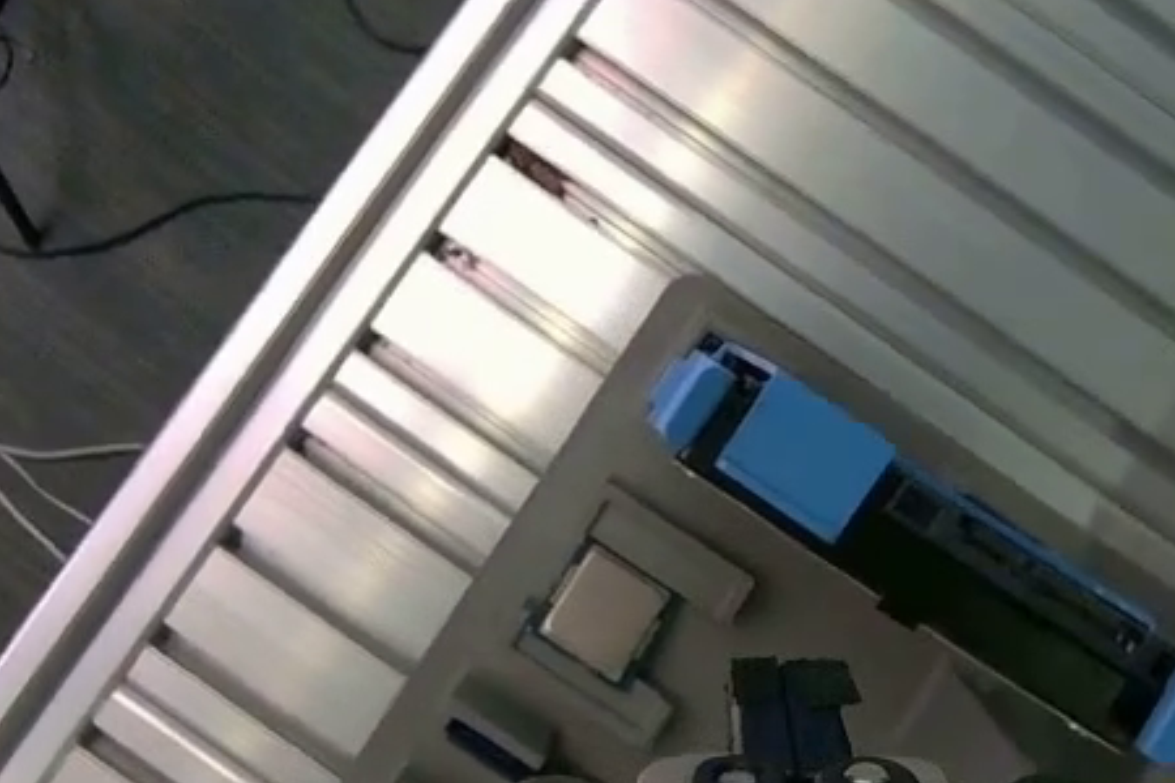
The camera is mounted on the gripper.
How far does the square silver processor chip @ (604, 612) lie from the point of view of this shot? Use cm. Around 32.7 cm.
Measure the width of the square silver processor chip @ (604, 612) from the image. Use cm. Around 3.1 cm, I'd say.
